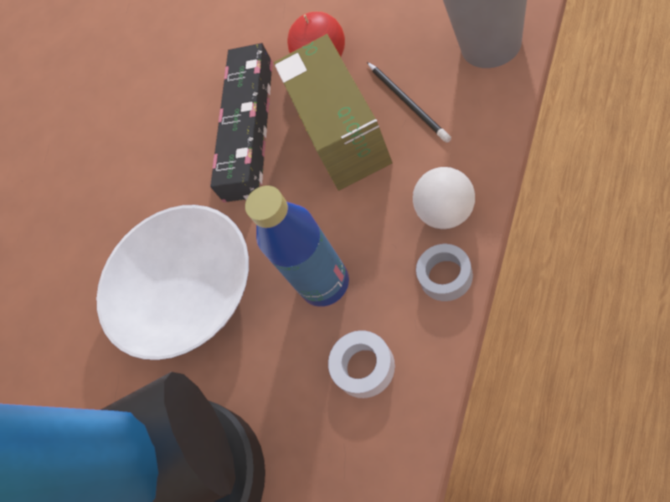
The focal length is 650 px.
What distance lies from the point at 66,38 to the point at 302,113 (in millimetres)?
476

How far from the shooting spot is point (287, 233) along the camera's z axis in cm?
51.4

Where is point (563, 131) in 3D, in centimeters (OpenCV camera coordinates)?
(54.7, -28.6, 156.4)

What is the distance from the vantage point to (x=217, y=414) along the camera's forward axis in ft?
1.86

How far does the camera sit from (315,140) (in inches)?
24.32

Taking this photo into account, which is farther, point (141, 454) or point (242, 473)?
point (242, 473)

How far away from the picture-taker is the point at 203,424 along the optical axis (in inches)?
19.95

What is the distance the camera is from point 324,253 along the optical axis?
0.56 m

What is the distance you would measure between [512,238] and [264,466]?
41.37 inches

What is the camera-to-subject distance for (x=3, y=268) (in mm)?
761

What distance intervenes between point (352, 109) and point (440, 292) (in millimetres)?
194

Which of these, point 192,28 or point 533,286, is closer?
point 192,28

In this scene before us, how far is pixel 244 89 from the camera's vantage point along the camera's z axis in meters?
0.73

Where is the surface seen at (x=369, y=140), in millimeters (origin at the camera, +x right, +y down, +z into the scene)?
(33, -106, 627)

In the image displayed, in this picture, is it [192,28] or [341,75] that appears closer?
[341,75]

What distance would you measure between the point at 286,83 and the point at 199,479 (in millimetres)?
392

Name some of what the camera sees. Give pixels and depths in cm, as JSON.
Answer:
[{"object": "bowl", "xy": [172, 282], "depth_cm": 67.9}, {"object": "pen", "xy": [410, 104], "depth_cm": 68.8}, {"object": "box", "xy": [333, 112], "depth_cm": 62.6}, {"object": "ball", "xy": [444, 197], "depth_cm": 57.5}]

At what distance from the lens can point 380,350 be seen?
566 mm
